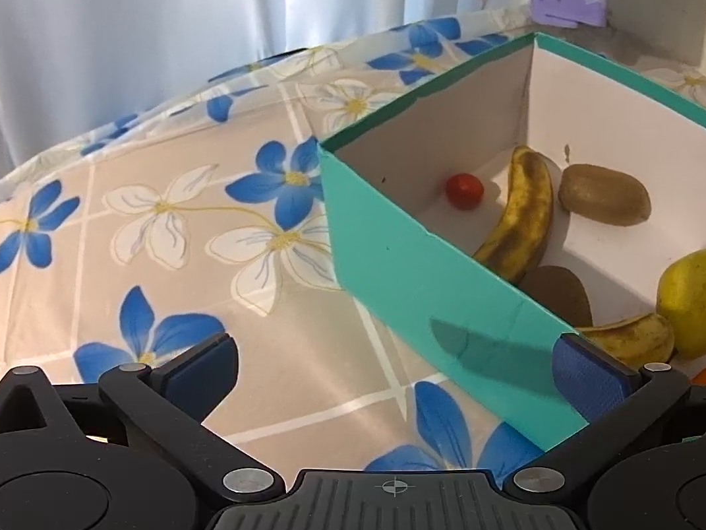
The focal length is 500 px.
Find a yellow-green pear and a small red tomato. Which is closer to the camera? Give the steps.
Yellow-green pear: at (702, 301), depth: about 24.3 cm
Small red tomato: at (463, 190), depth: about 35.2 cm
Comparison: 24.3 < 35.2
Closer: yellow-green pear
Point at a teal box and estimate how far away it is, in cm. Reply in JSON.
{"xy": [425, 284], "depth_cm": 23.1}
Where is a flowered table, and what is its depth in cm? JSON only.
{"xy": [95, 245], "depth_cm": 34.2}
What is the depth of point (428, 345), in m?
0.27
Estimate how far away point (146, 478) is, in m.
0.06
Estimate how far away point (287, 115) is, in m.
0.44
